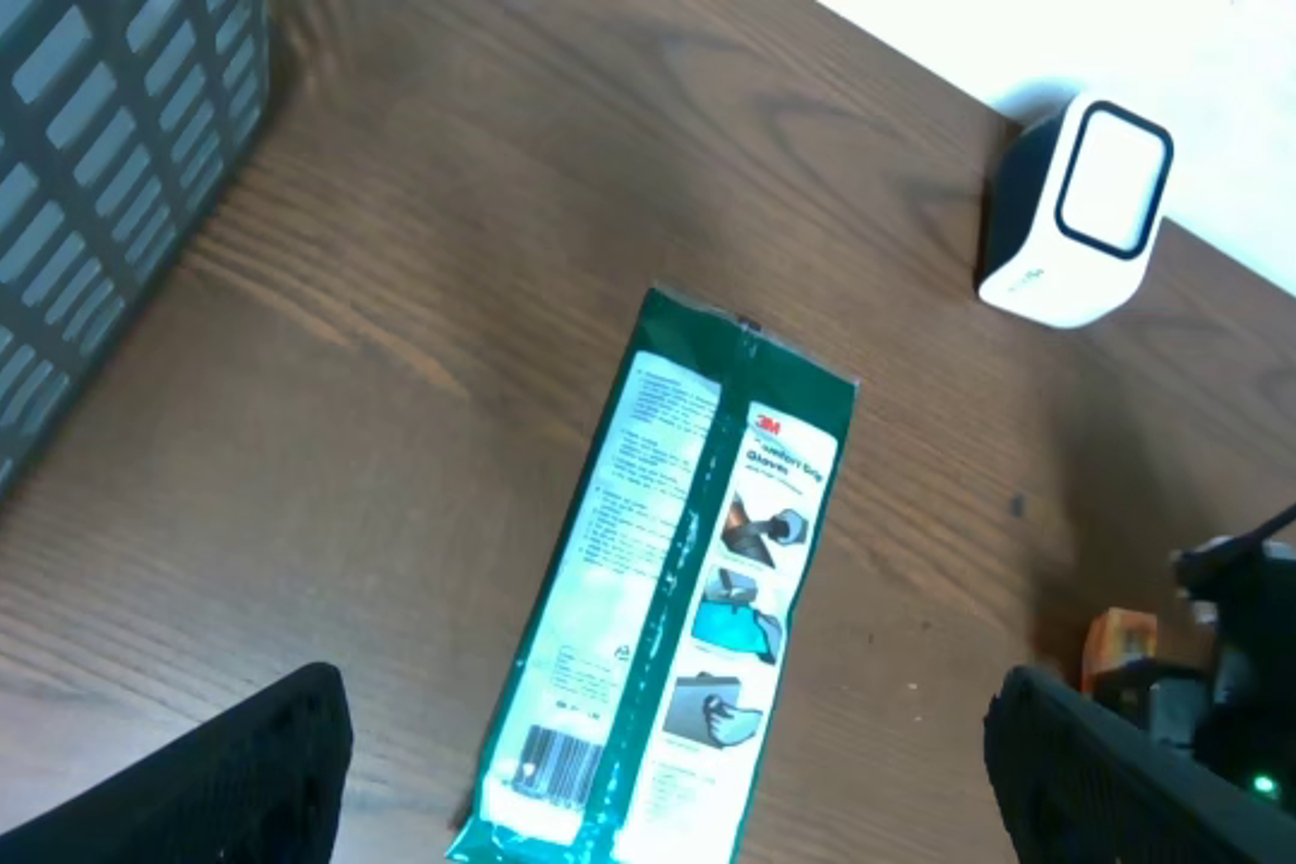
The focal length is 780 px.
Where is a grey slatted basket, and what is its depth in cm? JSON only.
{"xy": [78, 104], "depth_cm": 20.8}
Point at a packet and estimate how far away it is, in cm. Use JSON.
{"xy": [622, 752], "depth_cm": 37.0}
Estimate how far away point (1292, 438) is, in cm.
59.2
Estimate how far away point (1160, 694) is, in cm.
35.3
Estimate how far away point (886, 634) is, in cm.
44.5
